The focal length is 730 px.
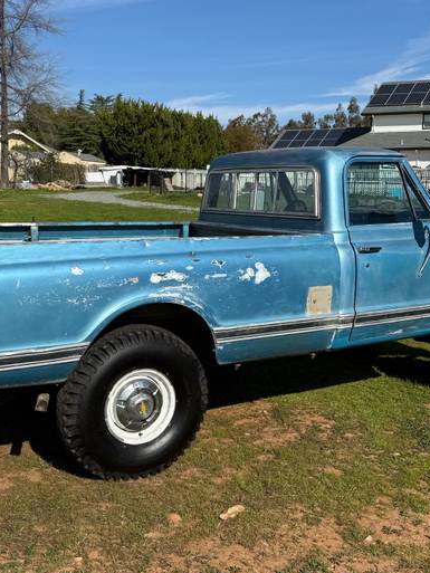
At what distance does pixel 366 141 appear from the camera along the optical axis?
150 feet

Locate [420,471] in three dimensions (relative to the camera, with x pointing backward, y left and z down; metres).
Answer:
(-4.26, -1.20, 1.08)

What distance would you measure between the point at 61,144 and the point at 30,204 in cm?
5388

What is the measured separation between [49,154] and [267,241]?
49.4 metres

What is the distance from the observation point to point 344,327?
4683 millimetres

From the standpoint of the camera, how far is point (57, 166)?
50.4 meters

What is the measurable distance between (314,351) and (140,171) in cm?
5472

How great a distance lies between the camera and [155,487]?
13.2ft

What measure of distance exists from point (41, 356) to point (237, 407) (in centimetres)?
220

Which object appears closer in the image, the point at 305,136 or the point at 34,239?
the point at 34,239

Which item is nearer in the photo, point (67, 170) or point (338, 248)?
point (338, 248)

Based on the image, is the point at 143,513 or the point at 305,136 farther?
the point at 305,136

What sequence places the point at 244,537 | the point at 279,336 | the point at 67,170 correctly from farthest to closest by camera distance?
the point at 67,170
the point at 279,336
the point at 244,537

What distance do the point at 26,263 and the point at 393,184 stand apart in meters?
2.81

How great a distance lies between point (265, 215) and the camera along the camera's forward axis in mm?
5440

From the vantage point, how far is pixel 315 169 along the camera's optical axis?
16.3ft

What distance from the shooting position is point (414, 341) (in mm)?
7242

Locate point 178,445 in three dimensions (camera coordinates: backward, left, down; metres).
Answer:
(-4.13, 0.21, 0.90)

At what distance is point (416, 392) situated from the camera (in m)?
5.76

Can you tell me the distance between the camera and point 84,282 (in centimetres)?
365

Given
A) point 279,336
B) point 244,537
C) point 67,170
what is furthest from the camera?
point 67,170

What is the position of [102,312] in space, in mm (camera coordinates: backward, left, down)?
(-3735, 578, 131)

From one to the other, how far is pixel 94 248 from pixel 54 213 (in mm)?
18534
